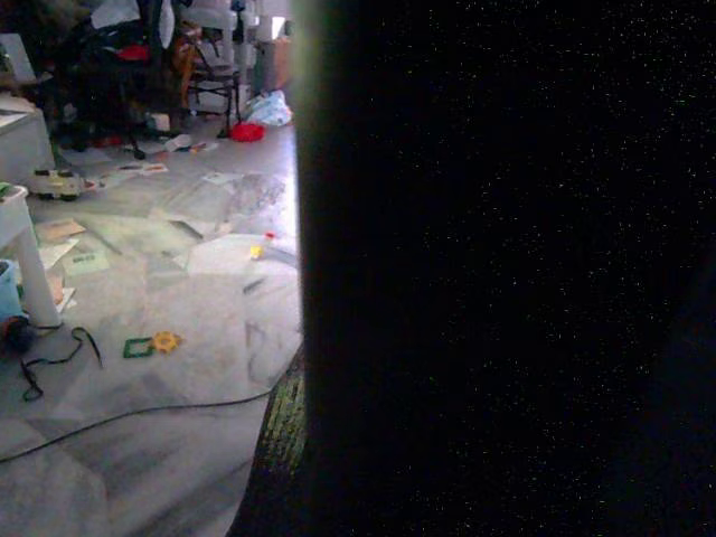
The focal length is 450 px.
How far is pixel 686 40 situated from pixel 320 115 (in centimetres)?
3.8

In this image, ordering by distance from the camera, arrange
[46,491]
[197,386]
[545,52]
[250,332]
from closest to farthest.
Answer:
1. [545,52]
2. [46,491]
3. [197,386]
4. [250,332]

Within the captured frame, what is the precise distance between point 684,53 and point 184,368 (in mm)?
1248

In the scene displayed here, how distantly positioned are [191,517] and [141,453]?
18.9 cm

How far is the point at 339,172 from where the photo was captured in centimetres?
4.7

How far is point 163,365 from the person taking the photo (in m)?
1.164

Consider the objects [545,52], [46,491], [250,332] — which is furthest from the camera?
[250,332]

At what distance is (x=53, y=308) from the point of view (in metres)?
1.198

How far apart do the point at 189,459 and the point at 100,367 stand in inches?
14.66

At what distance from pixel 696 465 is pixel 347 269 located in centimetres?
6.6

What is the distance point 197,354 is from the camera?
1211 mm

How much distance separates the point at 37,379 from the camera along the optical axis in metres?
1.079

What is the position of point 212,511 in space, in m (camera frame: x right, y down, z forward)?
(-0.279, 0.482, 0.871)

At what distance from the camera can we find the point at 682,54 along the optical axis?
0.046 meters

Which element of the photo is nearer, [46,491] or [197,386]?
[46,491]

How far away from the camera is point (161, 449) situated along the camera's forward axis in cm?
96.9

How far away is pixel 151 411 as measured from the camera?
3.429ft

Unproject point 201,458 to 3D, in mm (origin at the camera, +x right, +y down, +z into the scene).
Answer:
(-329, 417, 961)

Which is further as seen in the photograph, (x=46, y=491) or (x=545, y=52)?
(x=46, y=491)

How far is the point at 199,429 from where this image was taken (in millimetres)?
1019

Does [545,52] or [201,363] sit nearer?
[545,52]

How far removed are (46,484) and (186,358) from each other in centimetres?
38.8

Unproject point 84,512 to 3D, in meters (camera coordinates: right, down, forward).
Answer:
(-0.510, 0.471, 0.851)
